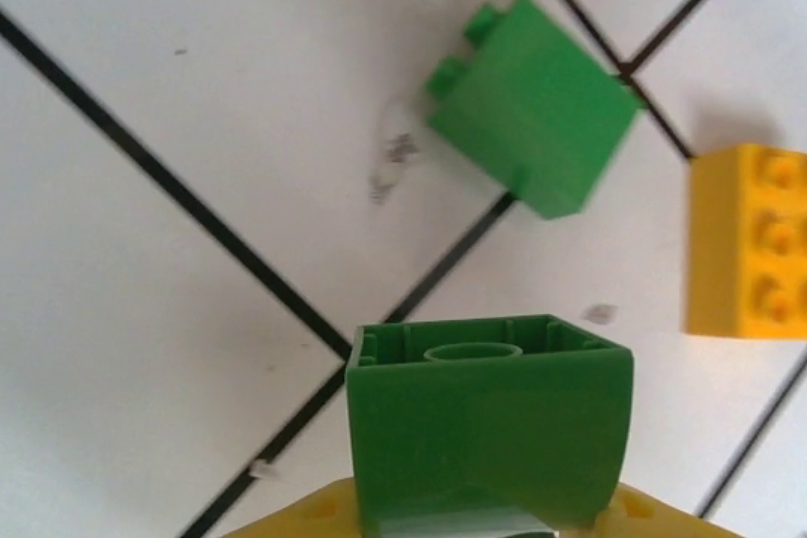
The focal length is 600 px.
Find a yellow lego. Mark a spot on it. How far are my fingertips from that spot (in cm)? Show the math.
Where the fingertips would meet: pixel (468, 516), depth ≈ 9.4 cm
Yellow lego: pixel (765, 242), depth ≈ 14.2 cm
Ahead = object depth - fingertip depth = 14.2 - 9.4 = 4.8 cm
Right of the fingertips ≈ 7.2 cm
Down from the fingertips ≈ -4.8 cm
Total distance = sqrt(ahead^2 + right^2 + down^2) = sqrt(4.8^2 + 7.2^2 + (-4.8)^2) = 9.9 cm
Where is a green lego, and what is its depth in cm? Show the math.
Location: (531, 108)
Edge pixels: (472, 57), (606, 164)
Size in the image = sqrt((606 - 472)^2 + (164 - 57)^2) = 171 px
Actual size ≈ 3.7 cm
Distance = focal length * actual size / size in the image = 600 * 3.7 / 171 = 13.0 cm
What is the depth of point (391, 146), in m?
0.131
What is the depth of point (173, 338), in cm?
11.5
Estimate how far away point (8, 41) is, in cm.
10.6
